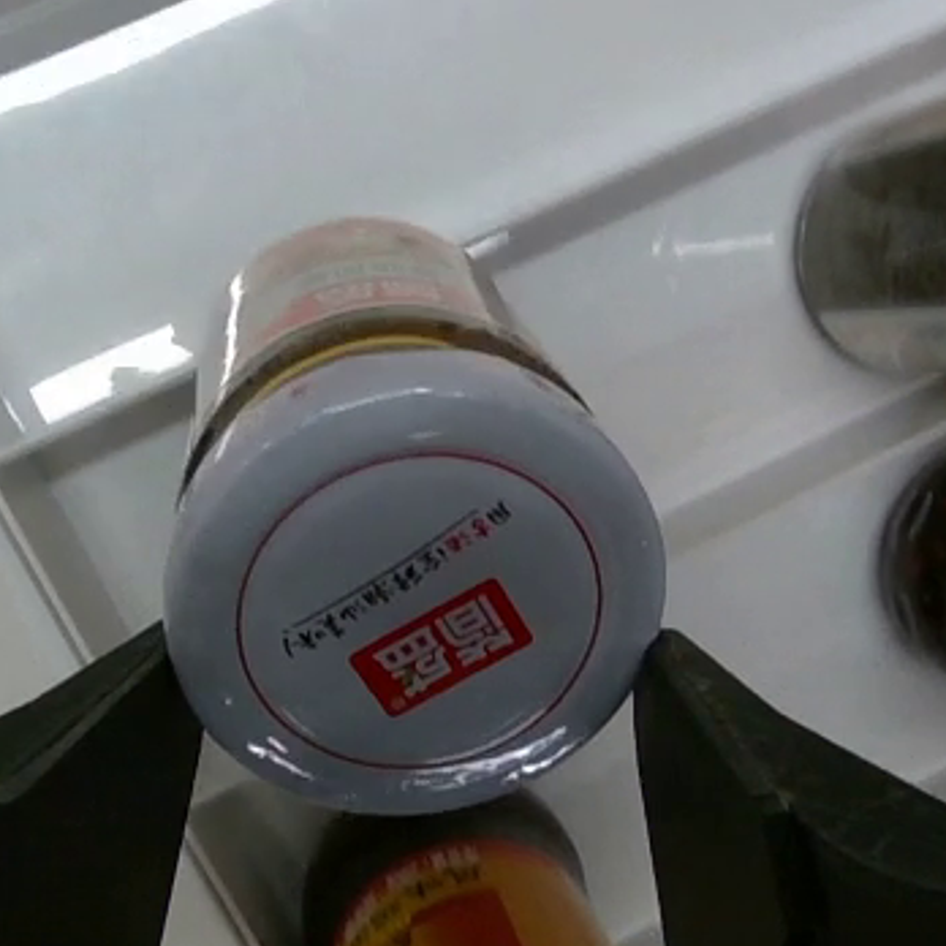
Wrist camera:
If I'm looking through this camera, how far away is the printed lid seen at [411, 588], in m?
0.126 m
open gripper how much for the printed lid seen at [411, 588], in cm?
6.0 cm
